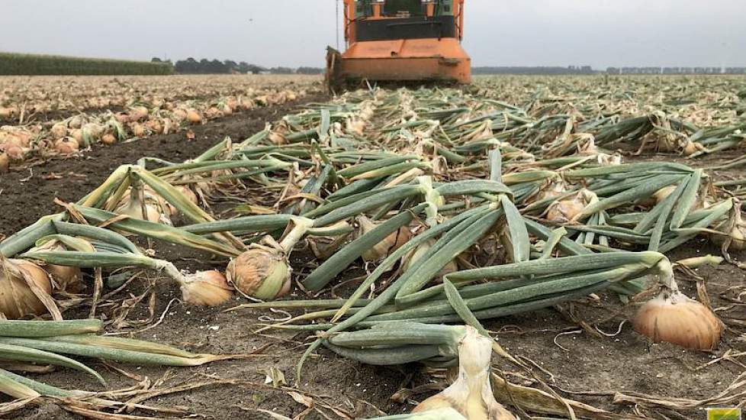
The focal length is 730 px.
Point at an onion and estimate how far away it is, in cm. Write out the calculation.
Pixel: (678, 321)
Edge pixels: (638, 311), (720, 332)
Size in pixels = √((720 − 638)² + (332 − 311)²) = 85 px
Physical size ≈ 8.6 cm
Depth = focal length × physical size ÷ size in pixels = 730 × 8.6 ÷ 85 = 73.9 cm
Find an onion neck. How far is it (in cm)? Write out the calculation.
Pixel: (429, 200)
Edge pixels: (426, 176), (434, 225)
Size in pixels = √((434 − 426)² + (225 − 176)²) = 50 px
Physical size ≈ 6.1 cm
Depth = focal length × physical size ÷ size in pixels = 730 × 6.1 ÷ 50 = 89.1 cm
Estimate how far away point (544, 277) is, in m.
0.729
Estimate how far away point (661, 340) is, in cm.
74.0
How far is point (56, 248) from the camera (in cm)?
82.6
